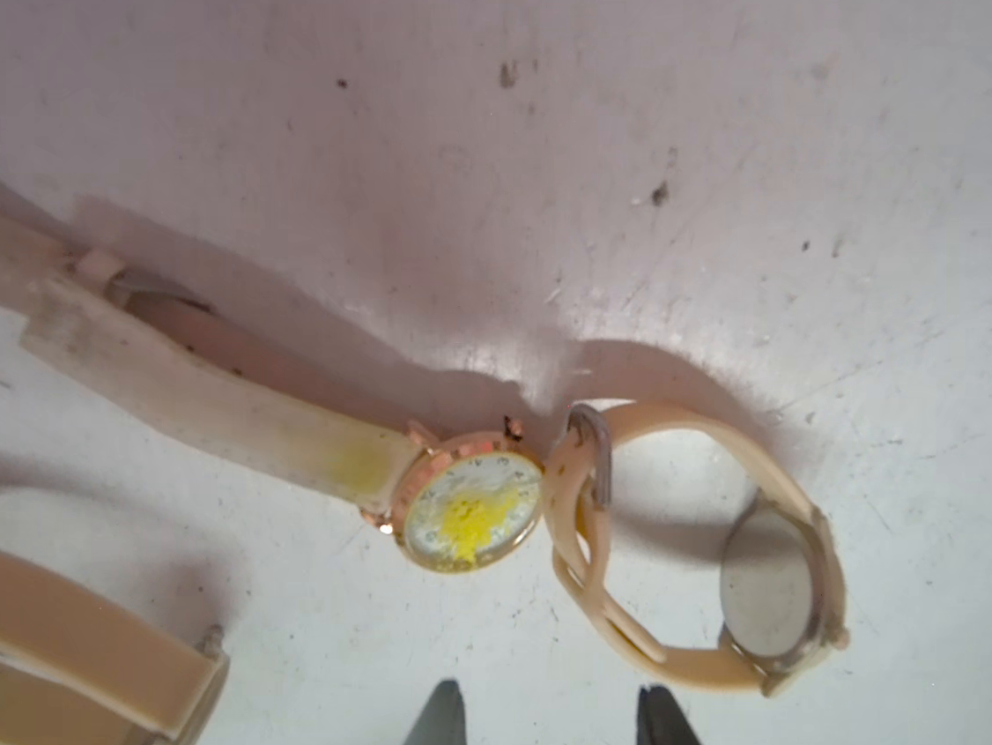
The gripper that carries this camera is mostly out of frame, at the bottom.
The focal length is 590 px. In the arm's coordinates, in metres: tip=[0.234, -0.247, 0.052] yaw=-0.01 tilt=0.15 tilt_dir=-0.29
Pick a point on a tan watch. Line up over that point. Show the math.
Tan watch: pixel (115, 327)
Where the gripper would land: (521, 557)
Offset right in the image ≈ -0.060 m
Offset up in the image ≈ 0.055 m
Image right, in the arm's axes = (cos(yaw), sin(yaw)) = (cos(-0.01), sin(-0.01)) = (1.000, -0.010)
Image up, in the arm's axes = (-sin(yaw), cos(yaw)) = (0.010, 1.000)
Move = offset right × image right + offset up × image up = -0.060 × (1.000, -0.010) + 0.055 × (0.010, 1.000) = (-0.059, 0.056) m
New position = tip + move = (0.234, -0.247) + (-0.059, 0.056) = (0.175, -0.191) m
Length of the move = √((-0.059)² + 0.056²) = 0.081 m
Lined up before moving (within 0.02 m)? 0.081 ≥ 0.02, so no
